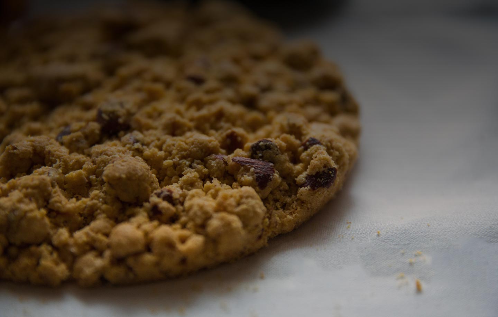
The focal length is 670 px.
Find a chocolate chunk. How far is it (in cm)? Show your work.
Pixel: (259, 169)
Opposite edges: (235, 156), (271, 178)
Size in pixels = √((271 - 235)² + (178 - 156)²) = 42 px
True size ≈ 1.1 cm
Distance from the camera = focal length × true size / size in pixels = 670 × 1.1 / 42 = 17.5 cm
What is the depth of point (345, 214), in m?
0.184
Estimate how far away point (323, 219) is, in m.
0.182
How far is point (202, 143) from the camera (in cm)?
18.0
